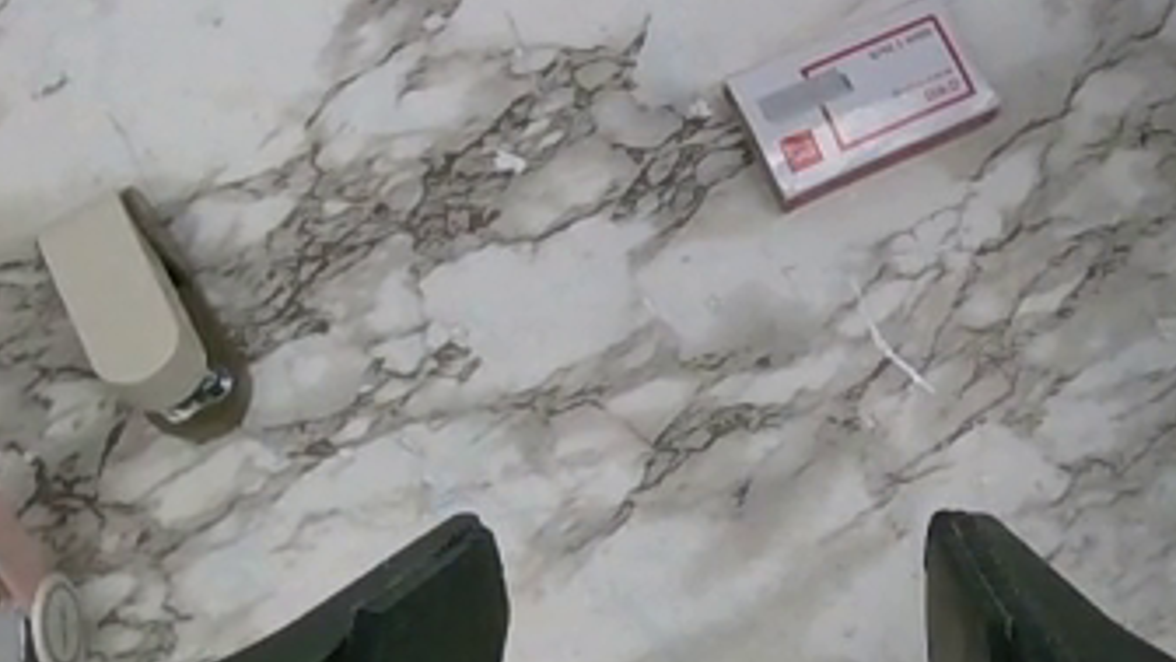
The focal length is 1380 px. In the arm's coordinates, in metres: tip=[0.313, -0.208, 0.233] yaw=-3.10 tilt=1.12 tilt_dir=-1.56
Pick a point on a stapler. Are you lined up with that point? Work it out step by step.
Stapler: at (8, 625)
Where the gripper would land, going straight down: (693, 644)
Gap right in the picture ≈ -0.164 m
Gap up in the picture ≈ 0.003 m
Picture right, in the arm's axes = (cos(yaw), sin(yaw)) = (cos(-3.10), sin(-3.10)) = (-0.999, -0.042)
Picture up, in the arm's axes = (-sin(yaw), cos(yaw)) = (0.042, -0.999)
Move = gap right × picture right + gap up × picture up = -0.164 × (-0.999, -0.042) + 0.003 × (0.042, -0.999) = (0.164, 0.004) m
Goal = tip + move = (0.313, -0.208) + (0.164, 0.004) = (0.477, -0.204) m
Length of the move = √(0.164² + 0.004²) = 0.164 m
Lined up (within 0.02 m)? 0.164 ≥ 0.02, so no
